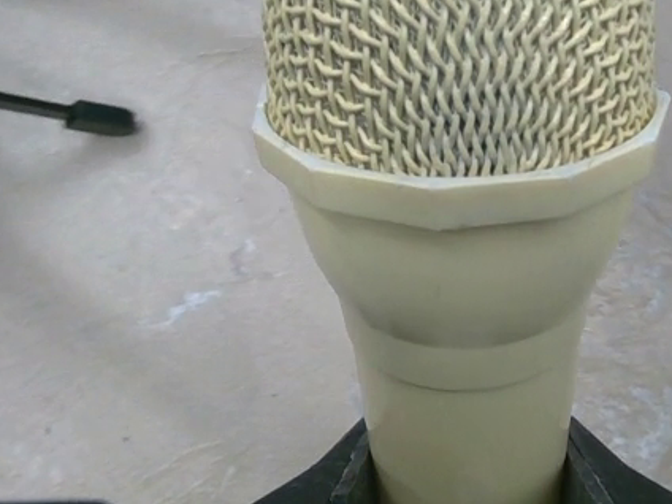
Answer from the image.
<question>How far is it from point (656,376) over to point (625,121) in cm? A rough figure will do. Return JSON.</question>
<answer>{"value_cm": 21}</answer>
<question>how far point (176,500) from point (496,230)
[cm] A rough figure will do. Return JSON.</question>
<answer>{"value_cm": 22}</answer>
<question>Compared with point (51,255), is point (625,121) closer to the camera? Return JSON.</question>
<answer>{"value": true}</answer>
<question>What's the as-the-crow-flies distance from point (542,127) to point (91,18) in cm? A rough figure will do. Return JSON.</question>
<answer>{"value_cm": 26}</answer>
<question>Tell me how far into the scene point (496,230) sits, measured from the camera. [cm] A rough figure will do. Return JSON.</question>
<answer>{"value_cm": 7}</answer>
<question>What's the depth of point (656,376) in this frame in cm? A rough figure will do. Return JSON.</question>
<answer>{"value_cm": 24}</answer>
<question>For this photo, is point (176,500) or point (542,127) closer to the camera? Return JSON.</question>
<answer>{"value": "point (542,127)"}</answer>
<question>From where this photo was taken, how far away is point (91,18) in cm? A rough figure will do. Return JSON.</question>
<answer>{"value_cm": 29}</answer>
